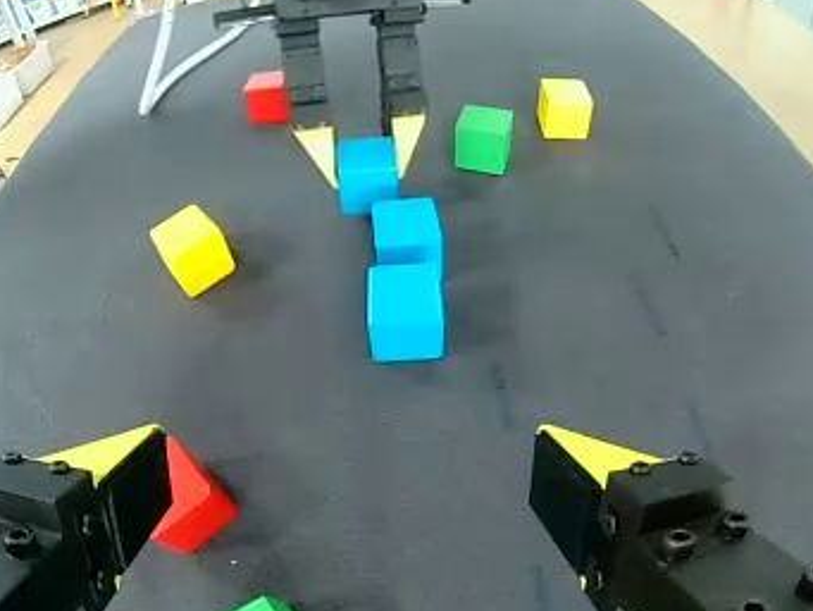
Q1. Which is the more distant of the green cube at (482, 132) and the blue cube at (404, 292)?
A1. the green cube

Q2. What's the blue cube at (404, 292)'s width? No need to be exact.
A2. 29 mm

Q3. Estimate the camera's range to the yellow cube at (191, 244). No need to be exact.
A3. 239 mm

